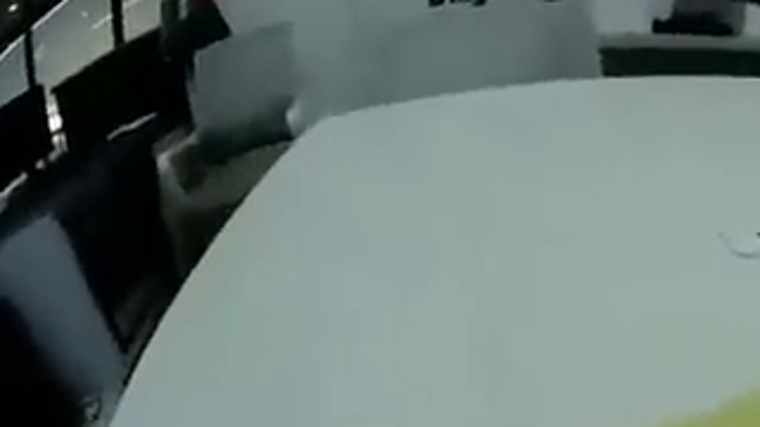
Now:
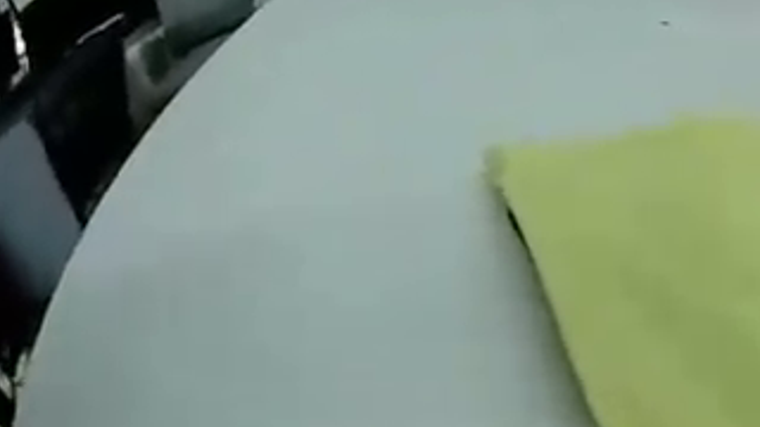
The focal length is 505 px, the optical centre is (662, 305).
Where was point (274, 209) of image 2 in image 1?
out of view
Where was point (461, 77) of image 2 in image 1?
[528, 357]
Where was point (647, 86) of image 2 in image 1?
out of view
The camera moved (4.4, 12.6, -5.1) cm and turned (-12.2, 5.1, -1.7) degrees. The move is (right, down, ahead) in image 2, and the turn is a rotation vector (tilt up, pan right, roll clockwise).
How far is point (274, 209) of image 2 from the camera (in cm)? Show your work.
Match in image 1: out of view, so can't triangulate
Depth ≈ 19.3 cm
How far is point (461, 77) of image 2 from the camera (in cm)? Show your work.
Match in image 1: (528, 357)
Lens distortion: too large to triangulate
Depth ≈ 29.8 cm
